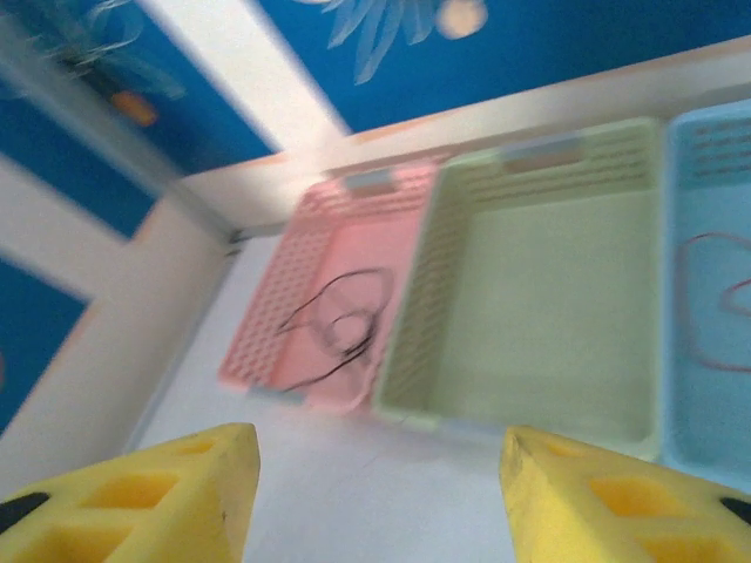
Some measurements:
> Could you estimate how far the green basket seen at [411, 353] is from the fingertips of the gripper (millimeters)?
340 millimeters.
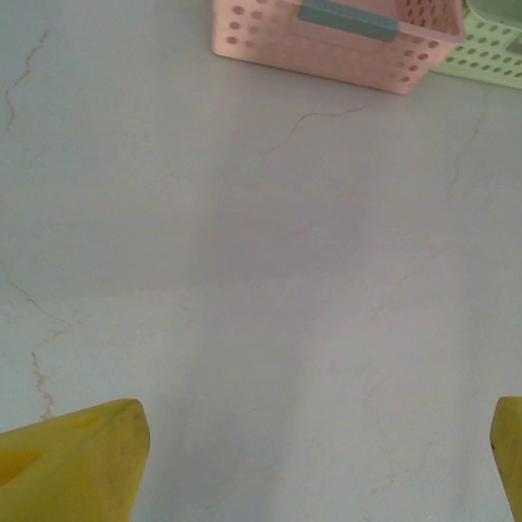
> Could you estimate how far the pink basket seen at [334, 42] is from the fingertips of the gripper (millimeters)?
323 millimeters.
